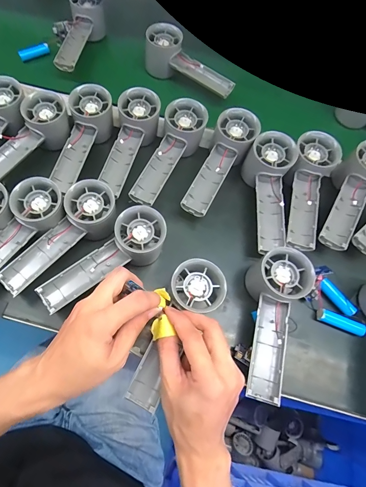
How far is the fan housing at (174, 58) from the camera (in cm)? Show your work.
Opposite edges: (150, 25), (225, 99)
Actual size ≈ 16.9 cm
Apparent size = √((225 - 150)² + (99 - 25)²) = 105 px
Focal length ≈ 280 px
Depth = focal length × actual size / apparent size = 280 × 16.9 / 105 = 45.1 cm
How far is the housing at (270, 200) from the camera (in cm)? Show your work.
Opposite edges: (277, 131), (260, 254)
Actual size ≈ 16.4 cm
Apparent size = √((277 - 260)² + (254 - 131)²) = 124 px
Depth = focal length × actual size / apparent size = 280 × 16.4 / 124 = 37.0 cm
